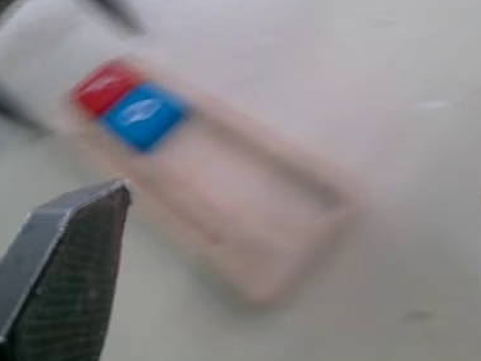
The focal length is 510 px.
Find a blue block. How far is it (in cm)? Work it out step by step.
Pixel: (146, 114)
Endpoints: (122, 138), (168, 92)
Span in the image = sqrt((168 - 122)^2 + (138 - 92)^2) = 65 px
Actual span: about 3.1 cm
Depth = focal length * actual span / span in the image = 510 * 3.1 / 65 = 24.3 cm
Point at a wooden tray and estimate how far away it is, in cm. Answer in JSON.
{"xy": [248, 202], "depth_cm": 19.8}
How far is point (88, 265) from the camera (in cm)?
7.9
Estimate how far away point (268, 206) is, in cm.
19.4
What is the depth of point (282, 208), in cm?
19.2
